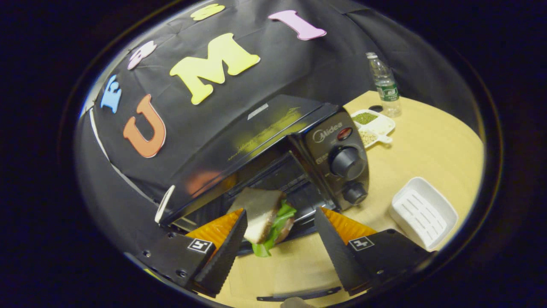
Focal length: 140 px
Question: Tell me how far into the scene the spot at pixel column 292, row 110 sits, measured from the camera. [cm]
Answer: The depth is 15.9 cm.

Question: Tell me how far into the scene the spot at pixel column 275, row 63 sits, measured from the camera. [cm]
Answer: The depth is 44.6 cm.

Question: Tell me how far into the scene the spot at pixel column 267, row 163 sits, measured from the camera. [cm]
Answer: The depth is 12.5 cm.

